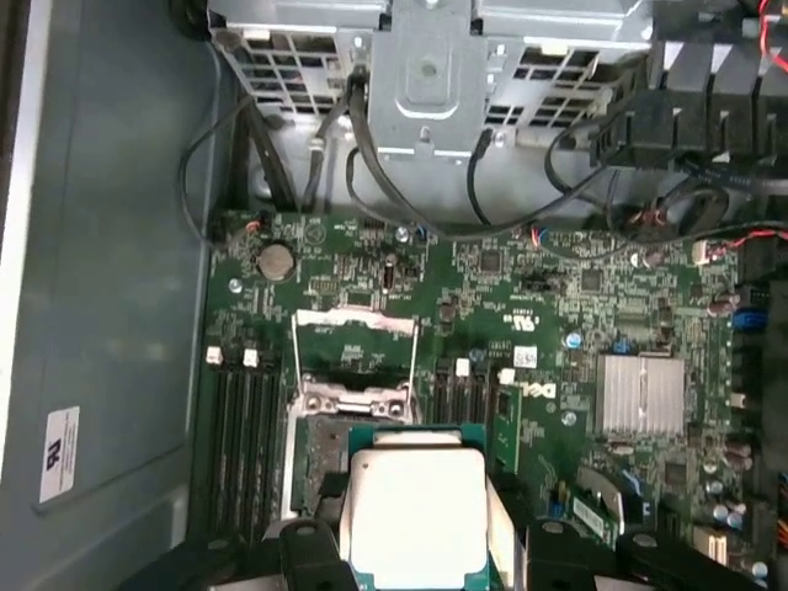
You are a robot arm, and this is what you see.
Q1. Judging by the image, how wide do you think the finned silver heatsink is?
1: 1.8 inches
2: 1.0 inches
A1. 1

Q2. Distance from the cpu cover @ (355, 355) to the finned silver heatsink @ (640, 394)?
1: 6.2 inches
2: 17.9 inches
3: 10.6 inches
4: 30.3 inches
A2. 1

